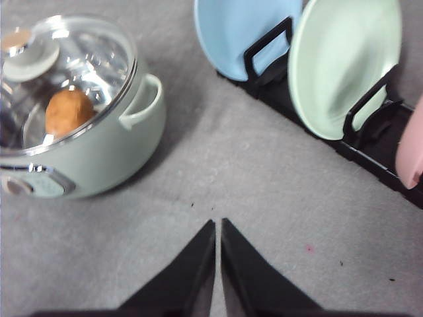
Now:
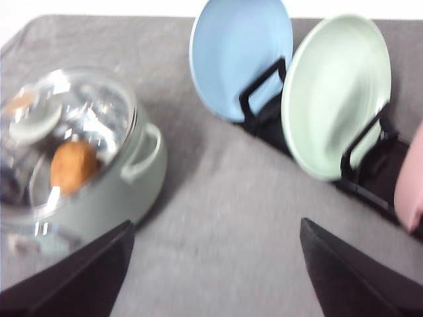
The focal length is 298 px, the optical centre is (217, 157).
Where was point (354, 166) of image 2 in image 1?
[356, 130]
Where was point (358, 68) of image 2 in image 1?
[368, 28]
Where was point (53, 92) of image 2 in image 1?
[50, 37]
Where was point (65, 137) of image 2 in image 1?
[62, 86]
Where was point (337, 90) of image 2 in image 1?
[345, 50]
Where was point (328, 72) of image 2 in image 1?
[338, 29]
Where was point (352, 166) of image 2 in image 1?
[354, 129]
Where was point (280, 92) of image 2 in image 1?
[286, 52]
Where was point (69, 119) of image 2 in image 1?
[67, 68]
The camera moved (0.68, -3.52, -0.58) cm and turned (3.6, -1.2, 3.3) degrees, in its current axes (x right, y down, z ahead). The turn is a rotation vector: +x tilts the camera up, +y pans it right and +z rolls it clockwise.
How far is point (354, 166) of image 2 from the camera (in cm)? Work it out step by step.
Match in image 1: (356, 130)
Lens distortion: small
Corrected for the turn = (356, 130) rotated by (-3.6, 1.2, -3.3) degrees = (362, 140)
Parallax in y = 140 - 166 = -26 px
Pixels from centre = 140 - 157 = -17 px
Depth = (focal length · move down - pixels from centre · move ahead) / parallax = (298 · (-3.52) - (-17) · (-0.58)) / (-26) = (-1048.96 - 9.86) / (-26) = -1058.82 / (-26) = 40.7 cm
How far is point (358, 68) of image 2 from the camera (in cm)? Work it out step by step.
Match in image 1: (368, 28)
Lens distortion: small
Corrected for the turn = (368, 28) rotated by (-3.6, 1.2, -3.3) degrees = (365, 40)
Parallax in y = 40 - 68 = -28 px
Pixels from centre = 40 - 157 = -117 px
Depth = (focal length · move down - pixels from centre · move ahead) / parallax = (298 · (-3.52) - (-117) · (-0.58)) / (-28) = (-1048.96 - 67.86) / (-28) = -1116.82 / (-28) = 39.9 cm
